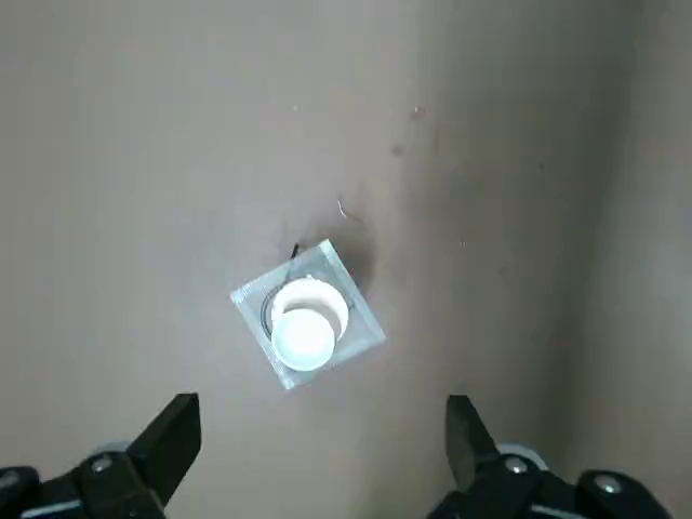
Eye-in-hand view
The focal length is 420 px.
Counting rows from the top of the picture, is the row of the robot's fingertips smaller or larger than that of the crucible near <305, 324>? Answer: larger
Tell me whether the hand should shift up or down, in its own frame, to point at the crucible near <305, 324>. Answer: down
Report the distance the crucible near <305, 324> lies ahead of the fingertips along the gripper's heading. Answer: 10.8 in
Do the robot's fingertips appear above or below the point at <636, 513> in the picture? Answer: above
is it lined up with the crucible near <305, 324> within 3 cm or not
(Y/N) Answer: N
